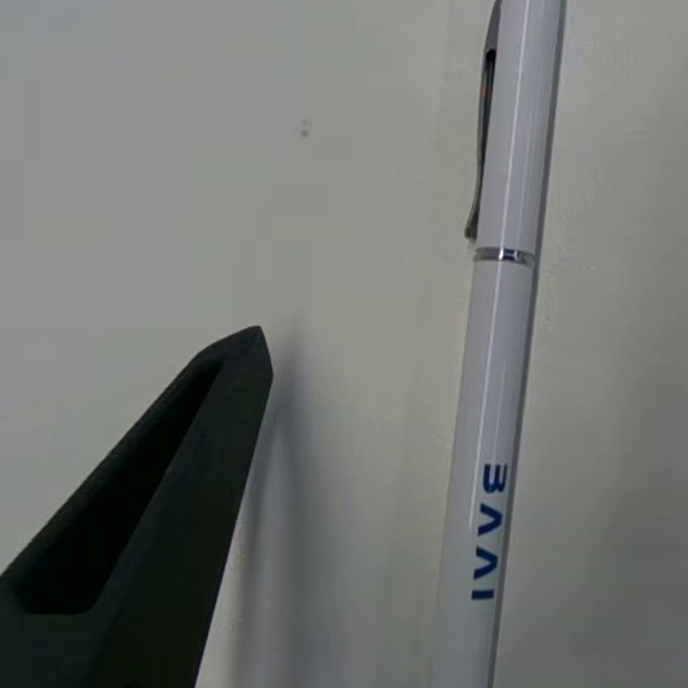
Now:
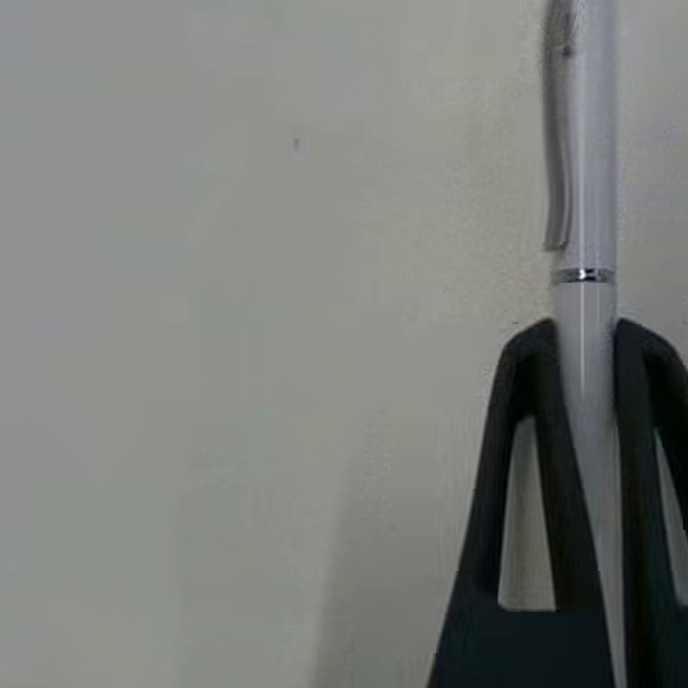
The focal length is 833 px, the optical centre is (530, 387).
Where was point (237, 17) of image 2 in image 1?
[256, 45]
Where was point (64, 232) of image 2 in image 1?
[95, 249]
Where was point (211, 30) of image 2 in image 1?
[232, 58]
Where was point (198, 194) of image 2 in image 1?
[220, 213]
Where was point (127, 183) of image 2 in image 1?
[153, 203]
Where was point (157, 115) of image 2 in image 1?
[181, 138]
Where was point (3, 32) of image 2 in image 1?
[37, 62]
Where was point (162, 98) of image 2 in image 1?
[186, 122]
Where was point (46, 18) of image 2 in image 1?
[78, 48]
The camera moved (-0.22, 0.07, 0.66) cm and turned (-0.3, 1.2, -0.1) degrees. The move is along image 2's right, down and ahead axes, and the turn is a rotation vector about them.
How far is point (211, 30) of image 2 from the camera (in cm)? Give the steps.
In image 1: (232, 58)
Lens distortion: small
With the camera's turn undone = (232, 58) rotated by (0.3, -1.2, 0.1) degrees = (212, 50)
Disparity in y = 50 - 30 = 20 px
Pixels from centre = 50 - 387 = -337 px
Depth = (focal length * move down - pixels from centre * move ahead) / disparity = (833 * 0.07 - (-337) * 0.66) / 20 = (58.31 - (-222.42)) / 20 = 280.73 / 20 = 14.0 cm
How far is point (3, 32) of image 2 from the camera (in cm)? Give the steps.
In image 1: (37, 62)
Lens distortion: too large to triangulate
Estimated depth: about 13.3 cm
